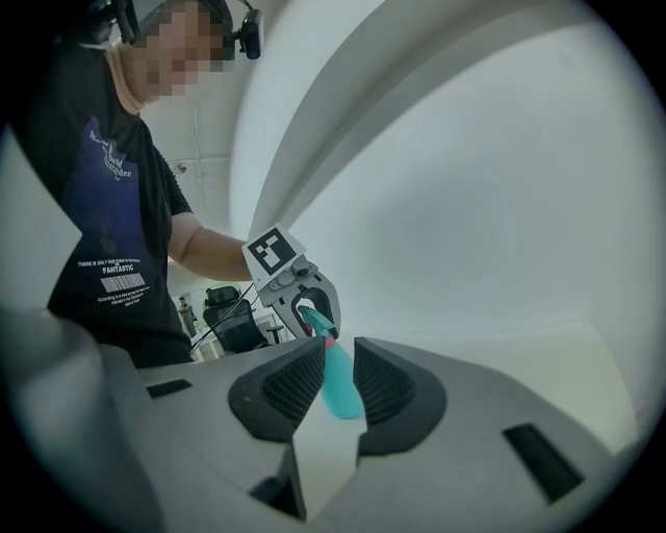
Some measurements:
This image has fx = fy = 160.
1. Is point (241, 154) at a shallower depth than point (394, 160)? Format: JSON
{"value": false}
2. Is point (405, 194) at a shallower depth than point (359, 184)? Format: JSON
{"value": true}
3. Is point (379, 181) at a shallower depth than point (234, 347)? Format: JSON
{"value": true}
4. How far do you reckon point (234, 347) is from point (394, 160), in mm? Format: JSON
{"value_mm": 1811}
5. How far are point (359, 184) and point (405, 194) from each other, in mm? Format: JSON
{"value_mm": 155}
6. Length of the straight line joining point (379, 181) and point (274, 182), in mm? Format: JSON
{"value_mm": 502}
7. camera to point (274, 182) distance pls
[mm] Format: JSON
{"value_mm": 651}
